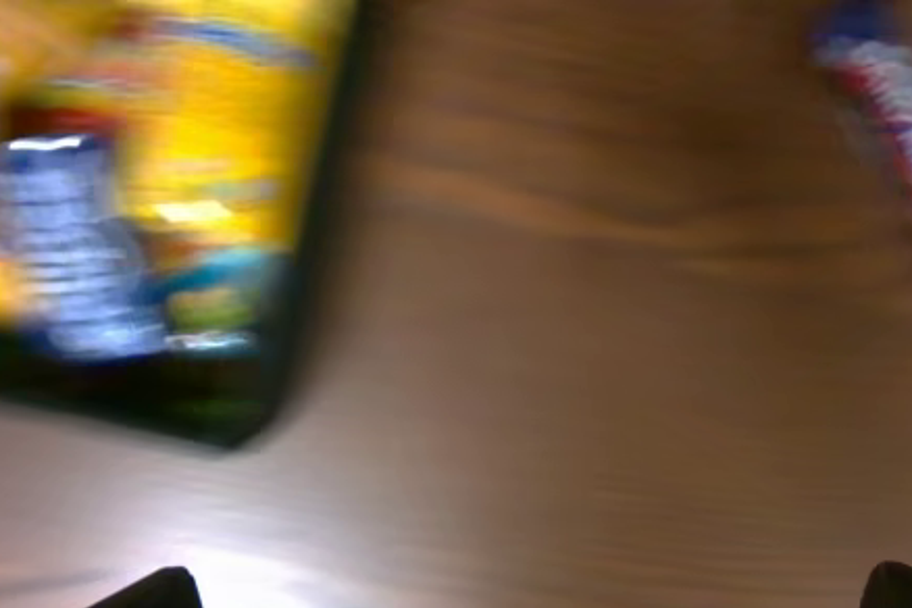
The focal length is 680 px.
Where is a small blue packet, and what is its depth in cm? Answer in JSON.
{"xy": [98, 323], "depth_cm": 23.9}
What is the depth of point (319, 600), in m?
0.30
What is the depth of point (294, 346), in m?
0.29
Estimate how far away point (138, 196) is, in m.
0.24
